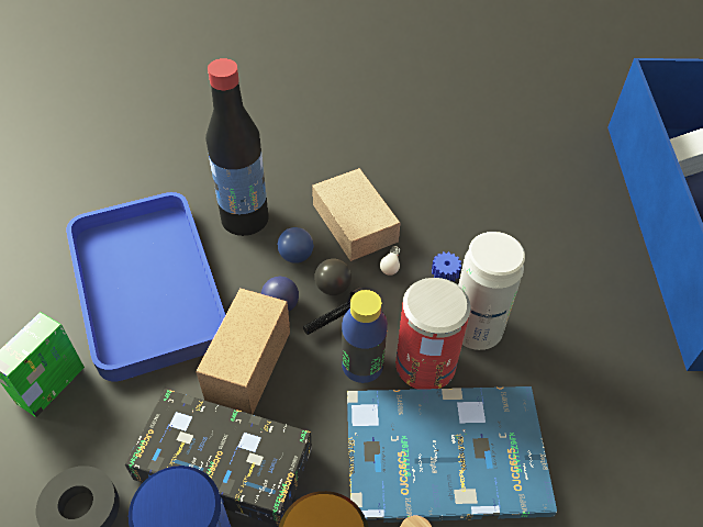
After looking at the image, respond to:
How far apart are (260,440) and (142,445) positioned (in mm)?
112

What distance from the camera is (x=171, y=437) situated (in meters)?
0.710

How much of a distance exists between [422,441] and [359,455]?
6.5cm

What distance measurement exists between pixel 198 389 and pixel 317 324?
0.477 ft

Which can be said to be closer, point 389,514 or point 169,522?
point 169,522

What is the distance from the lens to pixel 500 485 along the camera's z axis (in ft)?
2.331

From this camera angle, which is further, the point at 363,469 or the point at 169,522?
the point at 363,469

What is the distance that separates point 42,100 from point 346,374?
62.9cm

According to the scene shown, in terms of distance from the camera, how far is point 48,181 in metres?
0.970

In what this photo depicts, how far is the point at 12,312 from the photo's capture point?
843 mm

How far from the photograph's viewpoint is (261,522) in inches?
27.55

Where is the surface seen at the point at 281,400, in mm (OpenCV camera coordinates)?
(-74, 145, 779)

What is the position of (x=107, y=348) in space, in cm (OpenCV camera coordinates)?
(-26.8, 9.3, 81.2)

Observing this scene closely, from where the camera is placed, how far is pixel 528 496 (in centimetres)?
70.4

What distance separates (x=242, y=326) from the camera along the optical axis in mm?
761

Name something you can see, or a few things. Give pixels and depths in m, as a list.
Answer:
- tray (143, 286): 0.864 m
- ball (333, 277): 0.832 m

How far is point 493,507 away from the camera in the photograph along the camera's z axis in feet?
2.287
